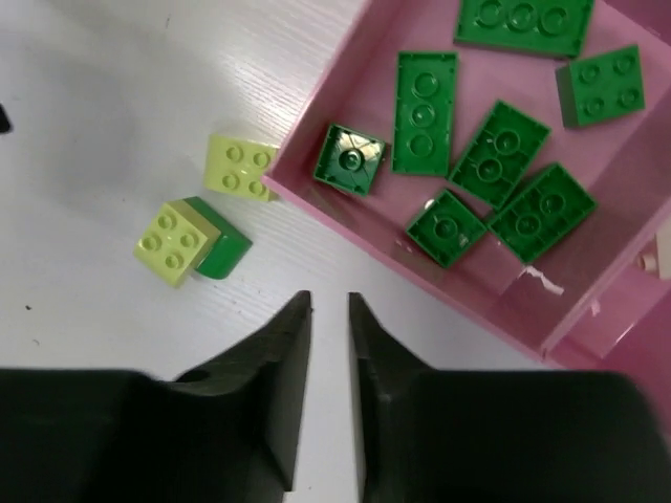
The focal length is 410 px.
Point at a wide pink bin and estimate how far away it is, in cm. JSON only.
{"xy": [621, 157], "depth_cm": 22.0}
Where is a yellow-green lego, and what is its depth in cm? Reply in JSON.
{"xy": [180, 236], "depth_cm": 22.6}
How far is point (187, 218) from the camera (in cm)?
23.0
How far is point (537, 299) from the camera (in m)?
0.210
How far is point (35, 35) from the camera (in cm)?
25.3
